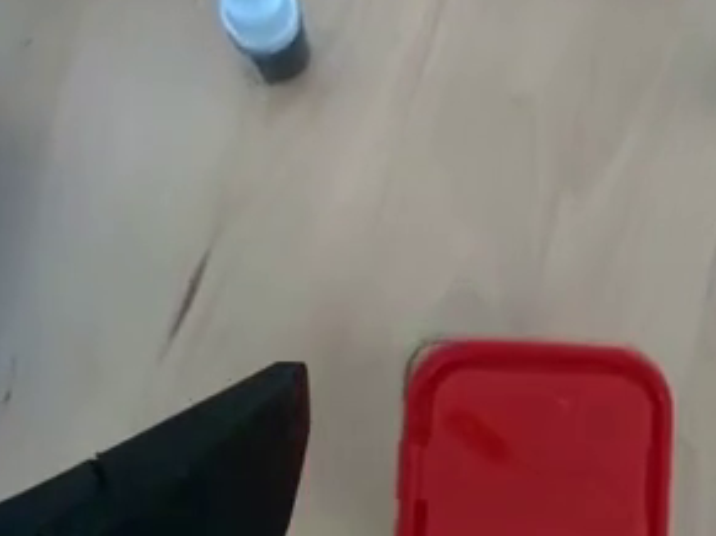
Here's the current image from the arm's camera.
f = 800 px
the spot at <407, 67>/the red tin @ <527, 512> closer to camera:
The red tin @ <527, 512>
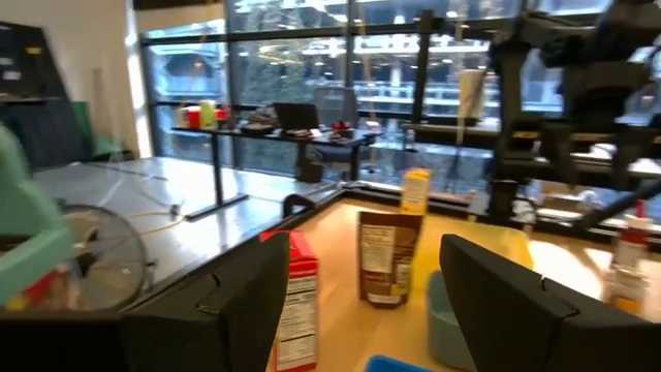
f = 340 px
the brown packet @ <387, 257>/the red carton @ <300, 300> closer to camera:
The red carton
